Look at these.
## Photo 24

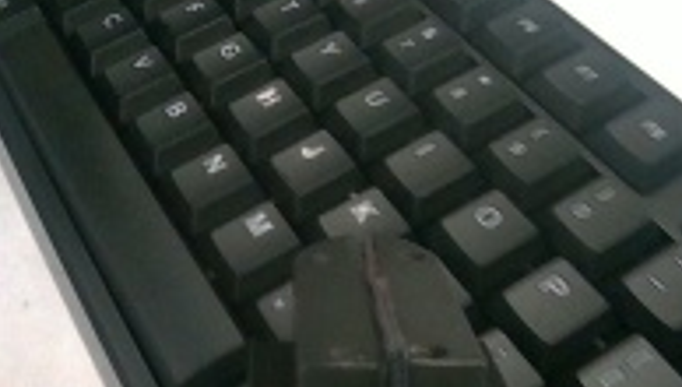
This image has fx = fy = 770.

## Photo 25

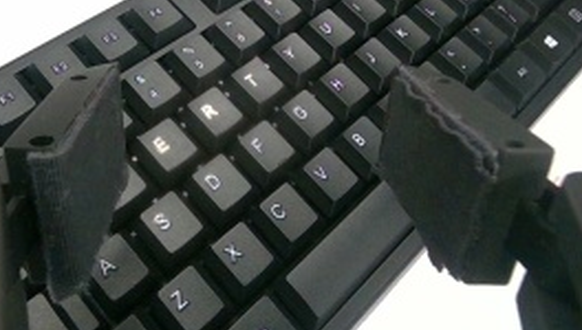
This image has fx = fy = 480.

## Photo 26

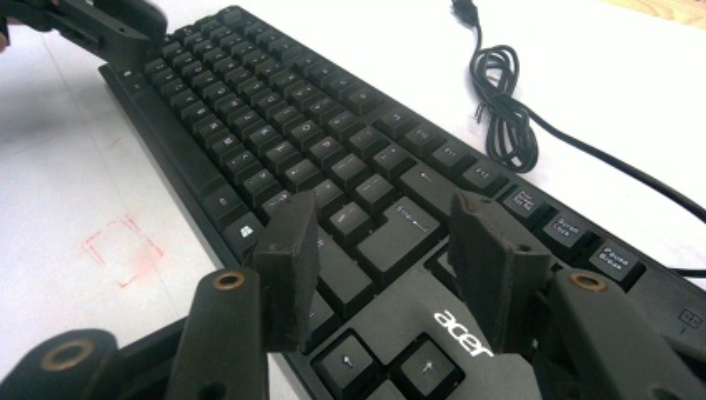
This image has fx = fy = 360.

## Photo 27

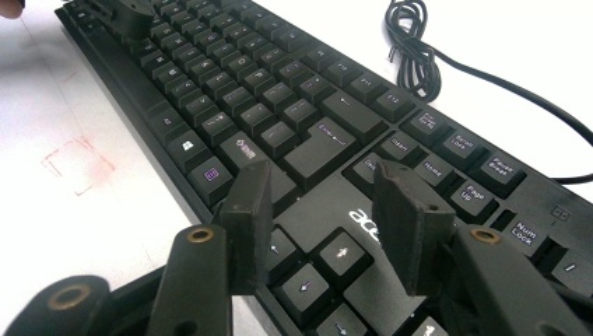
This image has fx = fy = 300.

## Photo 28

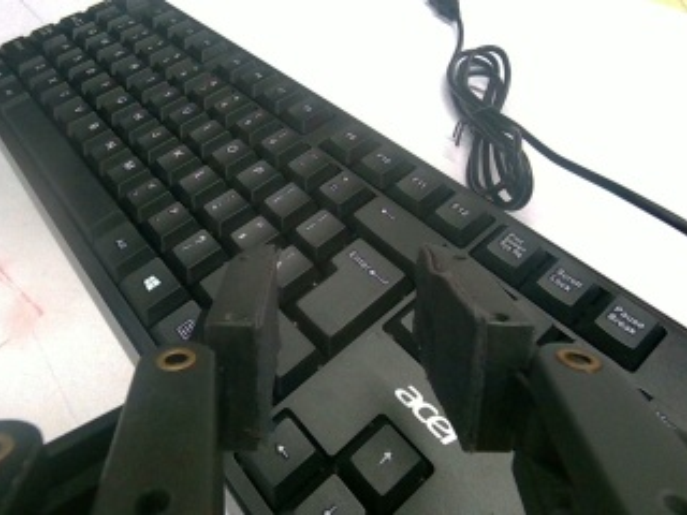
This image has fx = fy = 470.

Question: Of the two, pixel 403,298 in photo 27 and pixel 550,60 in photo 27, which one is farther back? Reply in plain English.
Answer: I think pixel 550,60 in photo 27.

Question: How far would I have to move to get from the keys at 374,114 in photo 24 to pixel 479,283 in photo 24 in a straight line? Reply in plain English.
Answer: Close to 45 millimetres.

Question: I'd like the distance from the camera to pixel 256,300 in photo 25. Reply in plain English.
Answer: Roughly 131 millimetres from the viewpoint.

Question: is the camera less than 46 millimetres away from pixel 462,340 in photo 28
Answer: No

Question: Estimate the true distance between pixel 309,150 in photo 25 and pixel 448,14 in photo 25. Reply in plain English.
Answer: 89 millimetres or so.

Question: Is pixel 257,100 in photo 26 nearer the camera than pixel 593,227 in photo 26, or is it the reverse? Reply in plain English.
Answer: I'd say pixel 593,227 in photo 26.

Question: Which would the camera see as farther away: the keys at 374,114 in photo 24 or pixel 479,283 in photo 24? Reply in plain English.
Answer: The keys at 374,114 in photo 24 is the farther one.

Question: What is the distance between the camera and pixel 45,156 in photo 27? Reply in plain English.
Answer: Estimated at 182 millimetres.

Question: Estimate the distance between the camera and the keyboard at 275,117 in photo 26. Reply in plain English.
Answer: 207 millimetres from the camera.

